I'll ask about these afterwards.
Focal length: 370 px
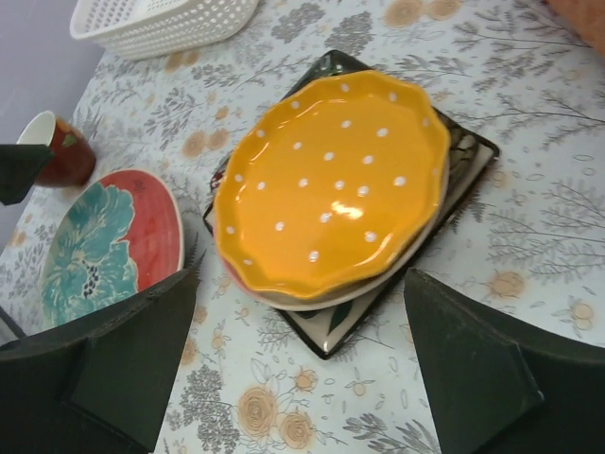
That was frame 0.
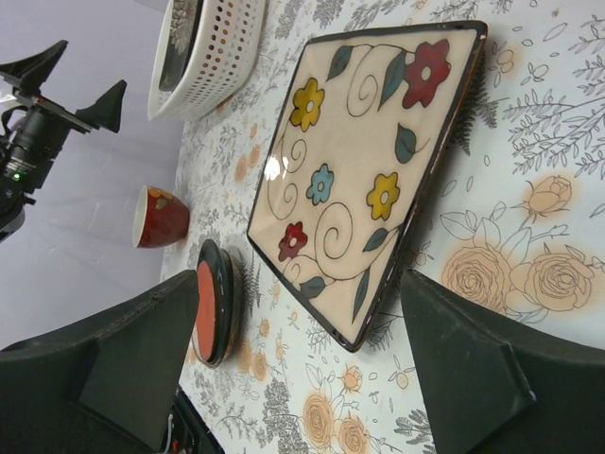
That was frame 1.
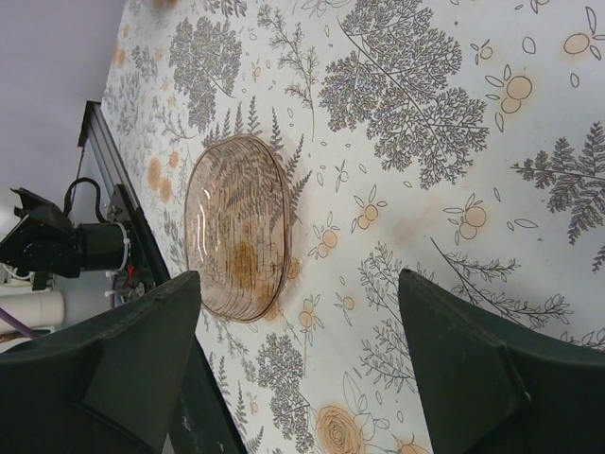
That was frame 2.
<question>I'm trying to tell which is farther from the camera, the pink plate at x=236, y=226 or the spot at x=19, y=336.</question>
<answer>I think the spot at x=19, y=336.</answer>
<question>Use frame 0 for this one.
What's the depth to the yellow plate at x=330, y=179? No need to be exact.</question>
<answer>I'd estimate 291mm.</answer>
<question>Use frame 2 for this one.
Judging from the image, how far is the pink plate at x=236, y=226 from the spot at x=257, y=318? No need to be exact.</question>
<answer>Just about 91mm.</answer>
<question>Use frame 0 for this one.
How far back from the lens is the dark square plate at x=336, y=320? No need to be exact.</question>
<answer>It's roughly 294mm from the lens.</answer>
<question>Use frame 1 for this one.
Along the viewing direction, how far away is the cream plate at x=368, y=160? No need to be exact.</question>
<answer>The depth is 270mm.</answer>
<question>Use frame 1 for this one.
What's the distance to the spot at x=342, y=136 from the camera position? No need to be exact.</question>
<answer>300mm or so.</answer>
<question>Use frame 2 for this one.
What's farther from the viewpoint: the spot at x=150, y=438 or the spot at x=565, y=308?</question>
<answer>The spot at x=565, y=308 is the farther one.</answer>
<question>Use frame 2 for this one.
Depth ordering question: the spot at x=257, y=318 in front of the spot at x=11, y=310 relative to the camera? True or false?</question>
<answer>True</answer>
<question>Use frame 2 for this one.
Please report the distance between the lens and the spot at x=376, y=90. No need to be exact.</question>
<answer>219mm or so.</answer>
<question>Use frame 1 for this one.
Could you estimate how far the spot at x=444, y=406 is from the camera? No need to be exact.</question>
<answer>About 103mm from the camera.</answer>
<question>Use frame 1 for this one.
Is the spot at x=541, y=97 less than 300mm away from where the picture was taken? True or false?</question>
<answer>True</answer>
